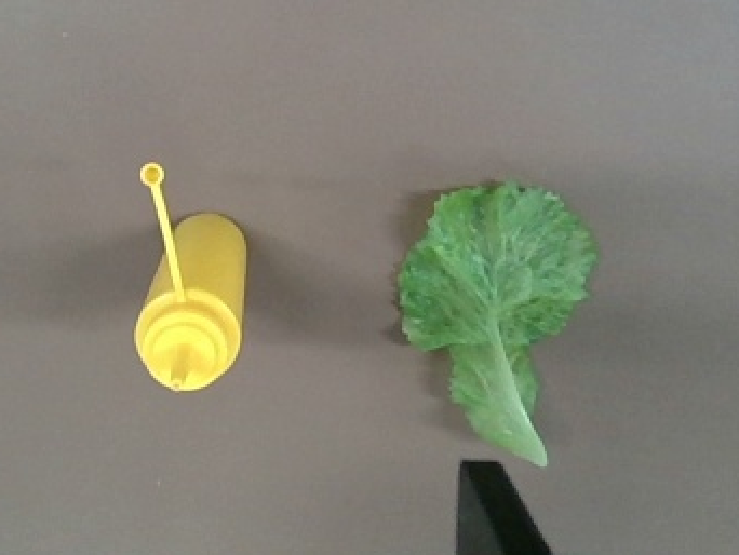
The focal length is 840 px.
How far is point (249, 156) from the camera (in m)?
0.501
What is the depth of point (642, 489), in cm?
55.2
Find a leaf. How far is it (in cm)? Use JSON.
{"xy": [495, 296], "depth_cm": 50.0}
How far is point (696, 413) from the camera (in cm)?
54.0
